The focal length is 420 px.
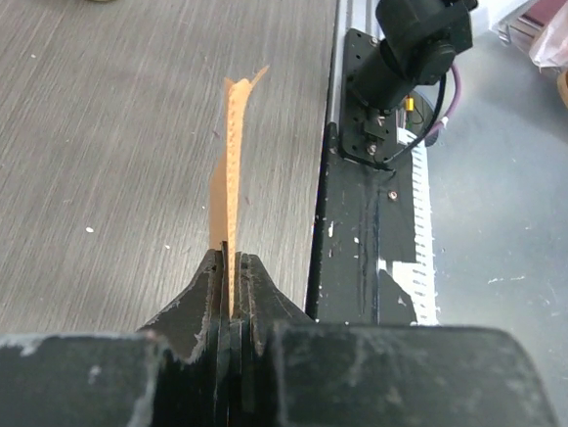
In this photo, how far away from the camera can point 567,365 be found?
475mm

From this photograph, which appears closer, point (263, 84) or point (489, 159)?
point (263, 84)

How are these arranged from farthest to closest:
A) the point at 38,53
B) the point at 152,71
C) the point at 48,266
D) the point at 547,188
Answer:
the point at 547,188 > the point at 152,71 > the point at 38,53 > the point at 48,266

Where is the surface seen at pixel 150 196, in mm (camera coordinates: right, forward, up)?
(-114, 350, 15)

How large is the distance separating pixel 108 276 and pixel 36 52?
0.715ft

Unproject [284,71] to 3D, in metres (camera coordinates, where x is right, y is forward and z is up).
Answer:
(-0.001, 0.480, 0.162)

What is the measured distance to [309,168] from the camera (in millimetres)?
436

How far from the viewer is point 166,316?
0.085m

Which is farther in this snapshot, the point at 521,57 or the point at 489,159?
the point at 521,57

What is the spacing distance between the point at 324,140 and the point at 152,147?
192 mm

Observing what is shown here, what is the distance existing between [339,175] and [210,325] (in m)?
0.379

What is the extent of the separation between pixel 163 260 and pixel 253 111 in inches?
7.42

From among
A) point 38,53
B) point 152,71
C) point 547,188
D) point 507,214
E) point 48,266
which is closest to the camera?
point 48,266

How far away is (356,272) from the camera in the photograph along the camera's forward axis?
408 millimetres

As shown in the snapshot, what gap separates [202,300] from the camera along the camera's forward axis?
9.5 cm

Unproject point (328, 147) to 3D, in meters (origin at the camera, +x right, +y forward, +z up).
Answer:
(0.047, 0.460, 0.071)

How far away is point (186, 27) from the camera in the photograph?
0.444 meters

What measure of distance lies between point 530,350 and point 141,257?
40.4cm

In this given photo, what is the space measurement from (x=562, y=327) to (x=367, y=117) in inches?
12.47

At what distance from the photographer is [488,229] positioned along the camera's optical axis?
0.512 meters

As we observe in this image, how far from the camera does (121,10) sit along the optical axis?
16.41 inches

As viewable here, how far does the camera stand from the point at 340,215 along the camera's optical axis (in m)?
0.428

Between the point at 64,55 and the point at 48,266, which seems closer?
the point at 48,266
